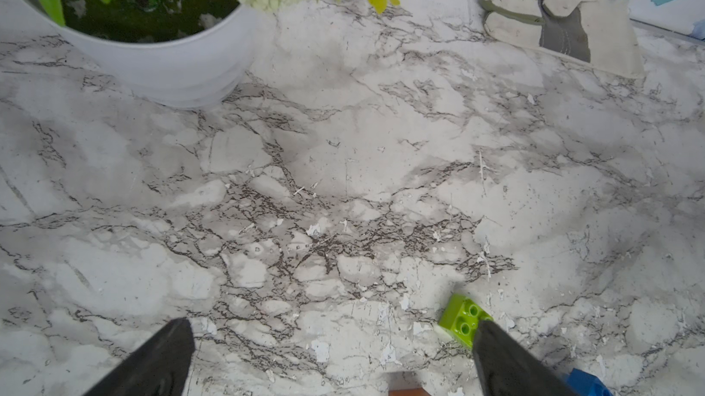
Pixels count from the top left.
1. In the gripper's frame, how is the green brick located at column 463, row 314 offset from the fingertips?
You'd move 0.114m right, 0.126m down and 0.104m forward.
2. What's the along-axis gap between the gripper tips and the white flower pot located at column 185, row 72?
Roughly 0.111m ahead of the tips.
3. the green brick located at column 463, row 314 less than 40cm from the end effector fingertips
yes
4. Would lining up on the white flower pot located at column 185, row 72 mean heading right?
no
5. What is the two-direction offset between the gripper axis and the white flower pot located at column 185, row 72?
Move the gripper 0.083m left and 0.058m up.
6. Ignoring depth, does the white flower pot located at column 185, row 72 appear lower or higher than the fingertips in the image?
In the image, the white flower pot located at column 185, row 72 appears higher than the fingertips.
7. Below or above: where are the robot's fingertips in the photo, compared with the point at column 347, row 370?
The robot's fingertips appear above the point at column 347, row 370 in the photo.
